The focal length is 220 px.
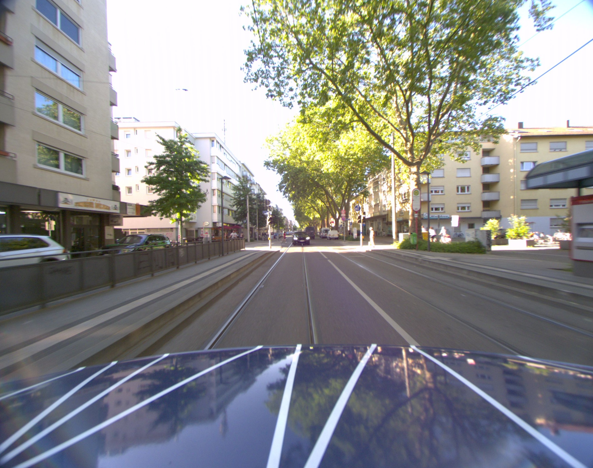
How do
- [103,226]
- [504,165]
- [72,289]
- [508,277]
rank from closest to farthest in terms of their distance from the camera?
1. [72,289]
2. [508,277]
3. [103,226]
4. [504,165]

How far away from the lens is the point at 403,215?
1584 inches

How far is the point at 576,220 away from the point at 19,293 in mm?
11513

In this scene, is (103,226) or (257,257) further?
(103,226)

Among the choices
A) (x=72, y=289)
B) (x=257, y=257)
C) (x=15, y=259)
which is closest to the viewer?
(x=72, y=289)

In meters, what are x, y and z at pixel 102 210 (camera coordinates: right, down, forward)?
(-11.32, -1.40, 13.11)

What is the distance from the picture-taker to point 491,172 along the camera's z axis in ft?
114

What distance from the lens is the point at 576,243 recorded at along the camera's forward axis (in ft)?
17.4

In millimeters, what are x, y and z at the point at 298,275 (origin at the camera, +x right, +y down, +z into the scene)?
(97, 1636, 8615)

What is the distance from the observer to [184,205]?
1720 cm

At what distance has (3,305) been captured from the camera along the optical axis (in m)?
3.48

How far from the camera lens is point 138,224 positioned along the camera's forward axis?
3205cm

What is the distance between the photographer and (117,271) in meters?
5.62

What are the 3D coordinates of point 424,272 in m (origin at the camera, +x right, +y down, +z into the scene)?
(4.93, 1.47, 8.40)

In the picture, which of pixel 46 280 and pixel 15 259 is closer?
pixel 46 280

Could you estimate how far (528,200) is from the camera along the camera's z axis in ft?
102

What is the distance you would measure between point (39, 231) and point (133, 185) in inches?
817

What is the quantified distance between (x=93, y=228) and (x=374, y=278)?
1763 centimetres

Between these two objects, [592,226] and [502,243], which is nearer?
[592,226]

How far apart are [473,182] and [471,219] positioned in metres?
5.86

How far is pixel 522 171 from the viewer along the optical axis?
31159mm

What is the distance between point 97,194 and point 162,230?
733 inches

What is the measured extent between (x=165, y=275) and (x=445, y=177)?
39.5m
